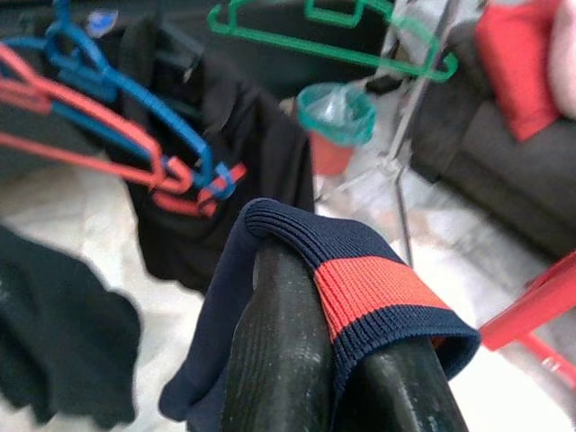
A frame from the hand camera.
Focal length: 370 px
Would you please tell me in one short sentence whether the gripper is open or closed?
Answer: The gripper looks closed on the fabric.
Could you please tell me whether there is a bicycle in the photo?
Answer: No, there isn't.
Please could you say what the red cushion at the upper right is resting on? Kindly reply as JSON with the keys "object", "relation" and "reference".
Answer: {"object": "red cushion", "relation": "on", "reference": "dark sofa"}
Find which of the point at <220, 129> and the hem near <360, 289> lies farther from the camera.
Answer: The point at <220, 129>
